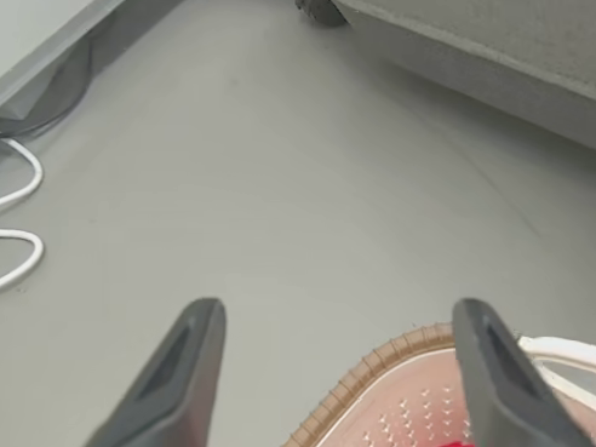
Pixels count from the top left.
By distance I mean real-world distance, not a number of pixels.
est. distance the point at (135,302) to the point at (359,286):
189 mm
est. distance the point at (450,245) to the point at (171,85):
353 mm
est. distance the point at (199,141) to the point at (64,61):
214 mm
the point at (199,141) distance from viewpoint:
600 mm
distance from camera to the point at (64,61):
700 mm
